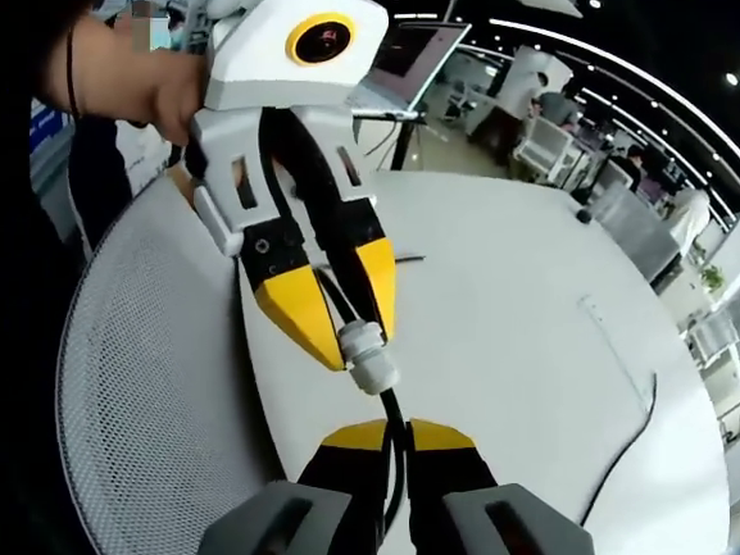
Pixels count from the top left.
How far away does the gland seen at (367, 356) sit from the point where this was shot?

4.3 inches

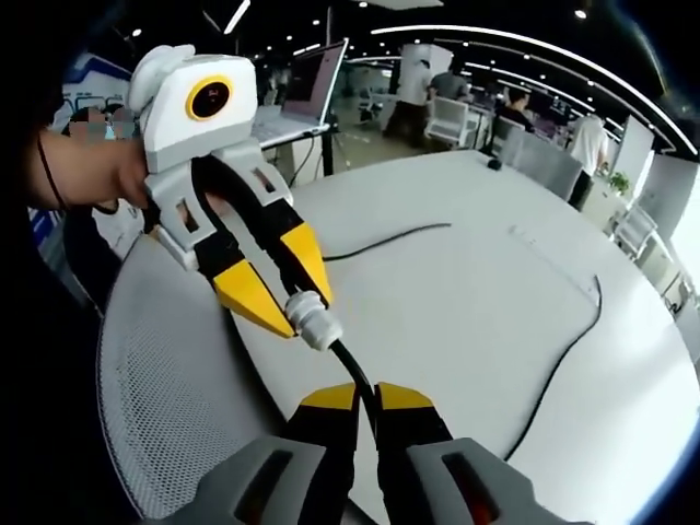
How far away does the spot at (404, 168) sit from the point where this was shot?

26.1 inches

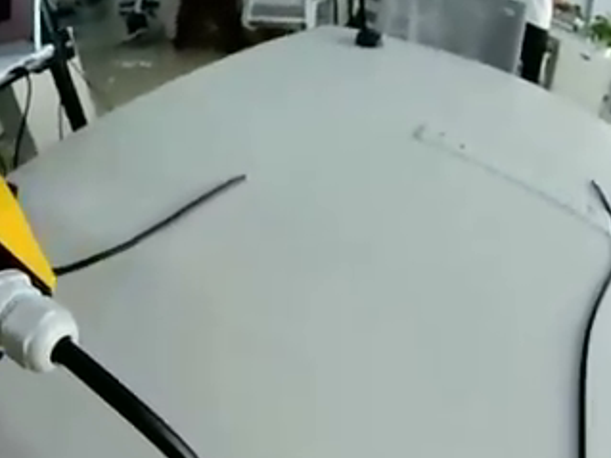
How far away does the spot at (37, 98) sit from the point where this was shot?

61.1 inches

